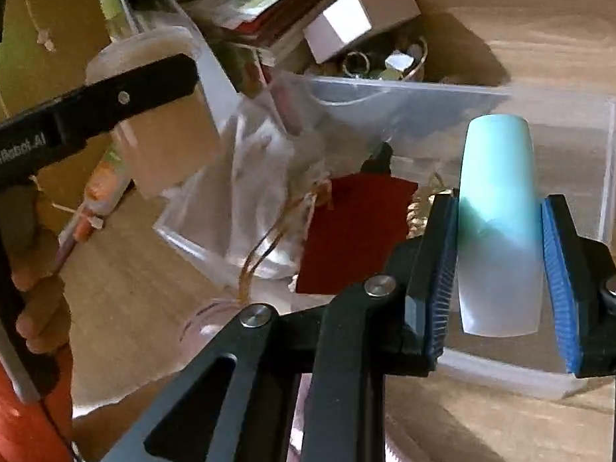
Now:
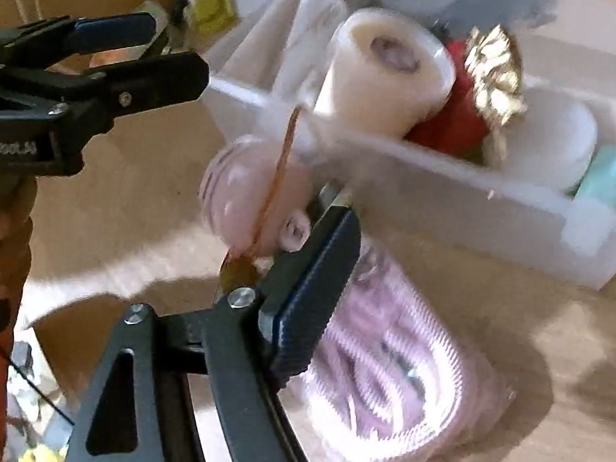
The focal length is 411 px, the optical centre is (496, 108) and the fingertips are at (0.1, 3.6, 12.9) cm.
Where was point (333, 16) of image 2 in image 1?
[267, 150]
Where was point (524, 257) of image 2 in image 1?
[490, 377]
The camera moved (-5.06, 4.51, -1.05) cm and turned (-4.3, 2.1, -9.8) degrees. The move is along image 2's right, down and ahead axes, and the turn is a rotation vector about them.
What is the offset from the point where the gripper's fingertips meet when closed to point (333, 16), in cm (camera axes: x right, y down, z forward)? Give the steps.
Match in image 1: (267, 150)
Lens distortion: too large to triangulate
Depth ~ 24.5 cm
Right of the camera ~ -10.4 cm
Down from the camera ~ -5.9 cm
From the fingertips = (right, down, depth) - fingertips = (-10.4, -5.9, 24.5) - (0.1, 3.6, 12.9) = (-10.5, -9.5, 11.6) cm
Is that point where the fingertips would close? no
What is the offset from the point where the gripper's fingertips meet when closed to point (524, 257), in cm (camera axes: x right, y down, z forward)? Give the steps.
Match in image 1: (490, 377)
Lens distortion: too large to triangulate
Depth ~ 19.1 cm
Right of the camera ~ 1.4 cm
Down from the camera ~ 7.3 cm
From the fingertips = (right, down, depth) - fingertips = (1.4, 7.3, 19.1) - (0.1, 3.6, 12.9) = (1.3, 3.7, 6.2) cm
Is that point where the fingertips would close? no
